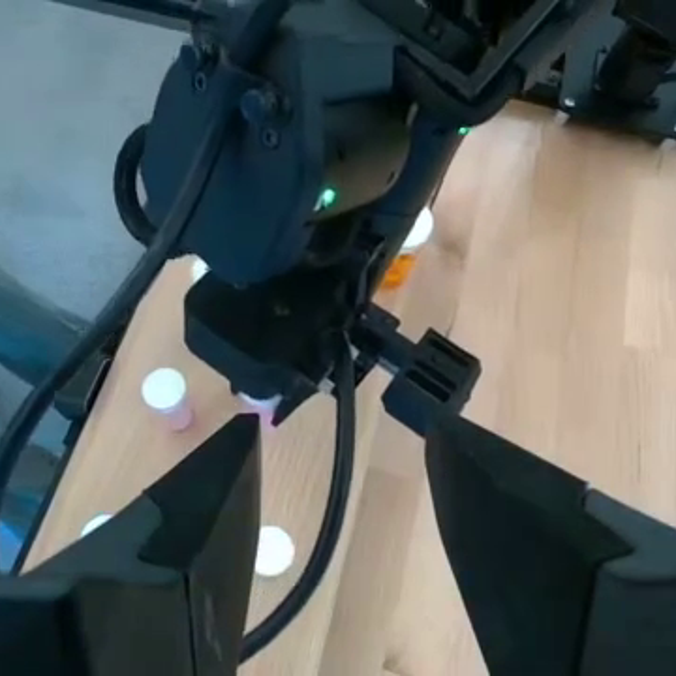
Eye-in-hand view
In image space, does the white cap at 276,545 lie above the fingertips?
no
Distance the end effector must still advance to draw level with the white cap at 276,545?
around 22.7 cm
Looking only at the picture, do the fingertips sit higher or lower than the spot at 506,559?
higher
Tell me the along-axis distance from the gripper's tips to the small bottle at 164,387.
around 24.4 cm
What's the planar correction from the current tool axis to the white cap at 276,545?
2.4 cm left and 21.2 cm down
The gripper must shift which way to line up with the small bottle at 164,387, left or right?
left
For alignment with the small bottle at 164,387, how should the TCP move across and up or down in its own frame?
9.3 cm left and 10.7 cm down
